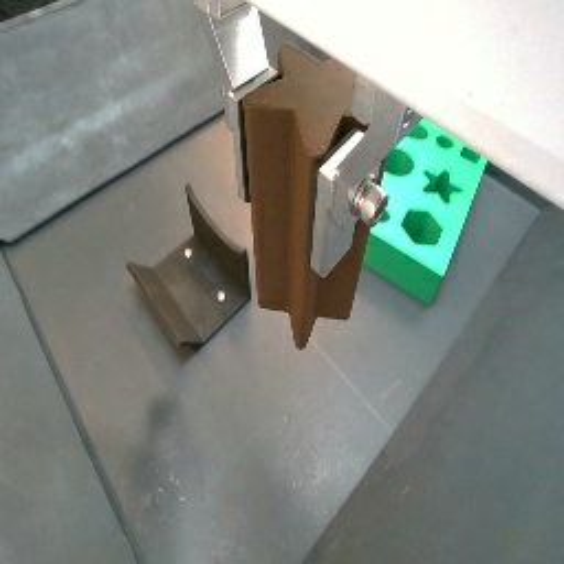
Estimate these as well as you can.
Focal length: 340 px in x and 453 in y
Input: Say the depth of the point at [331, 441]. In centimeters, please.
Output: Its depth is about 36.8 centimeters.
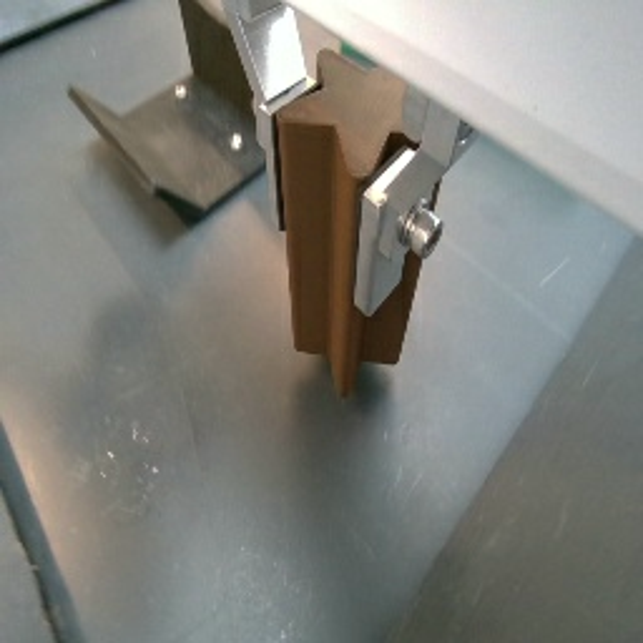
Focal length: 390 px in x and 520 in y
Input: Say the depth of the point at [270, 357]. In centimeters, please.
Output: Its depth is about 21.5 centimeters.
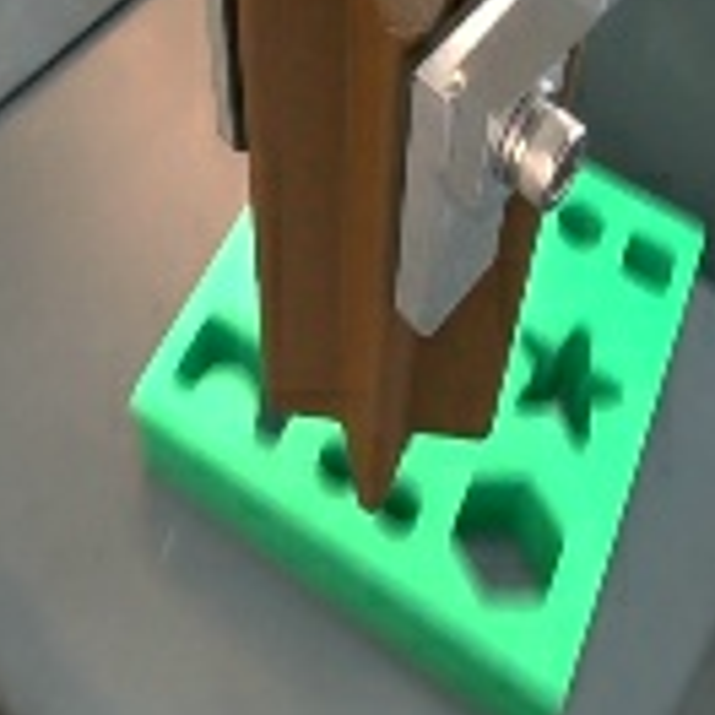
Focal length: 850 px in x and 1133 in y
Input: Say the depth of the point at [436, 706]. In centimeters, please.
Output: Its depth is about 41.4 centimeters.
